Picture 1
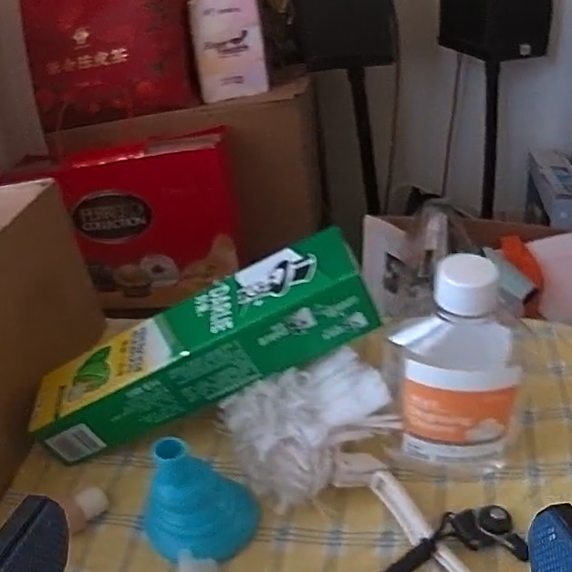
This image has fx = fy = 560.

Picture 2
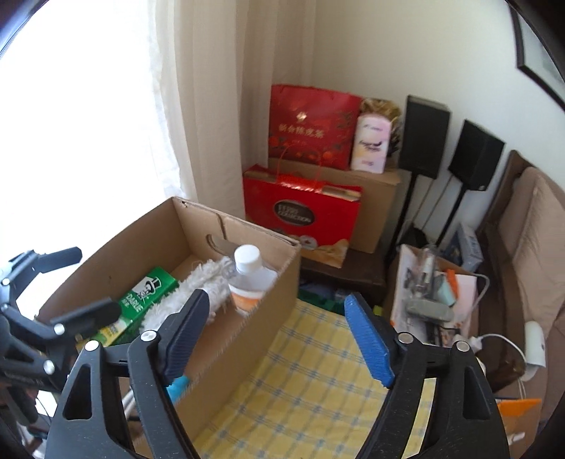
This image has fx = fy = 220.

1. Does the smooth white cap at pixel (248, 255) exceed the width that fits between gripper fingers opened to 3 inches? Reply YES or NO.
NO
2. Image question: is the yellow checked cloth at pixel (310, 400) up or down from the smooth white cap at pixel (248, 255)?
Down
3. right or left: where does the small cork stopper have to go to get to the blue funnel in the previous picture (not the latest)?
Right
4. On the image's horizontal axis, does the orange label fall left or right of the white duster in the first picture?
Right
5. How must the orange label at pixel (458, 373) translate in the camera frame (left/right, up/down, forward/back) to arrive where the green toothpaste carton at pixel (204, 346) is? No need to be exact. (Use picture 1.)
Left 5 inches, up 0 inches and forward 2 inches
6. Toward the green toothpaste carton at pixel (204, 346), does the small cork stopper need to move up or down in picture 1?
Up
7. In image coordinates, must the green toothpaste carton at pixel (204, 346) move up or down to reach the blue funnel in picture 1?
Down
